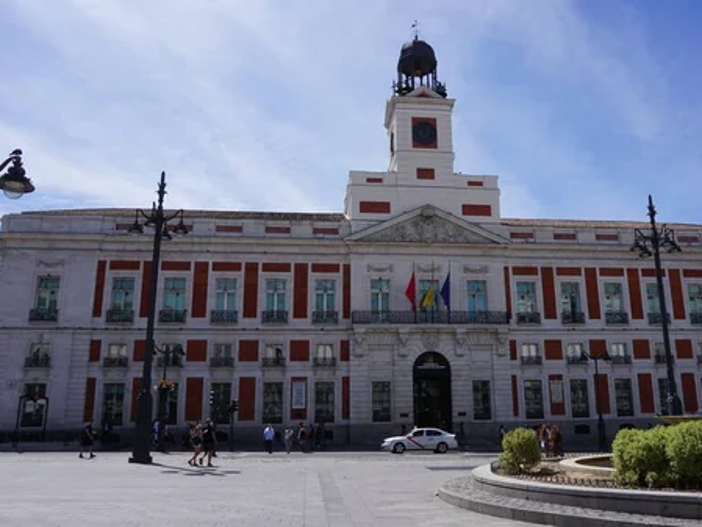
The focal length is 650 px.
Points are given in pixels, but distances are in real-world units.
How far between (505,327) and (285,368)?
1213 centimetres

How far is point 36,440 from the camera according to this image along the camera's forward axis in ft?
105

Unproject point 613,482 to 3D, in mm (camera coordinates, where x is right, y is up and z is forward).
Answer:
(4208, -3511, 10124)

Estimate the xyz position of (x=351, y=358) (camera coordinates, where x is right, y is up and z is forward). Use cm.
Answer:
(2, -507, 3449)

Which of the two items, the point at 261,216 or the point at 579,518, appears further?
the point at 261,216

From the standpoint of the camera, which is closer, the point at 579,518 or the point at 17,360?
the point at 579,518

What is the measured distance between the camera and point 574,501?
9.59 m

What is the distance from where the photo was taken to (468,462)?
2255 centimetres

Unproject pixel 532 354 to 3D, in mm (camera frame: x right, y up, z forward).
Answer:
(10134, -5071, 35604)

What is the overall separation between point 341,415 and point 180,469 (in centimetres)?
1536

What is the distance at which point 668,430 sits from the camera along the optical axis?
31.6ft

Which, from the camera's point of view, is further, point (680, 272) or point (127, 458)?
point (680, 272)

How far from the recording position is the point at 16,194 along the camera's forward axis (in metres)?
10.7

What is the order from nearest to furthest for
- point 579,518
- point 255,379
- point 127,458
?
point 579,518 < point 127,458 < point 255,379

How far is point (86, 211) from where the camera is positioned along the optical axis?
38517 mm

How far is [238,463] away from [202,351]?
12781 millimetres

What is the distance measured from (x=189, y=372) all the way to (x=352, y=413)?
8.62m

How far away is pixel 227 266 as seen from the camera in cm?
3567

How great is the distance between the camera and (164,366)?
30.9m

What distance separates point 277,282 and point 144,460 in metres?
15.8

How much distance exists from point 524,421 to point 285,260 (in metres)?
15.7

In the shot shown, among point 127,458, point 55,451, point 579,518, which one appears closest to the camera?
point 579,518

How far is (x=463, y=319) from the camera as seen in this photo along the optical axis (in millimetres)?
35188
